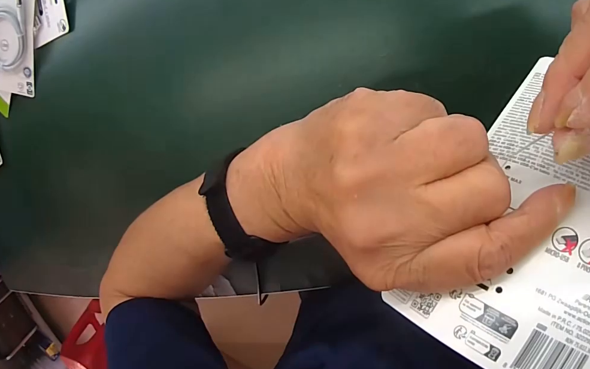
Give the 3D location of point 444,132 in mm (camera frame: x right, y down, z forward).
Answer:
(55, -19, 128)

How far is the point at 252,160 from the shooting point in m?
0.21

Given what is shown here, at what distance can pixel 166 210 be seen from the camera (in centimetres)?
26.0

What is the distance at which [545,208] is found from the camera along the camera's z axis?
0.389 ft

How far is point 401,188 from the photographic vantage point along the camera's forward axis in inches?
5.16

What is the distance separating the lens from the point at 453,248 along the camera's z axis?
12.5 centimetres

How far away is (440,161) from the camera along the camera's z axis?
0.13 meters

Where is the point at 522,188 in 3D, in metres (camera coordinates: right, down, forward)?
(0.099, 0.004, 0.142)

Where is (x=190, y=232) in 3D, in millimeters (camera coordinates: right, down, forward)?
(-72, 33, 245)

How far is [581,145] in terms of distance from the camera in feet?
0.31

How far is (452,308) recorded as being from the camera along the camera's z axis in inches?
5.41

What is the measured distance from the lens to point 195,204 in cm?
23.9
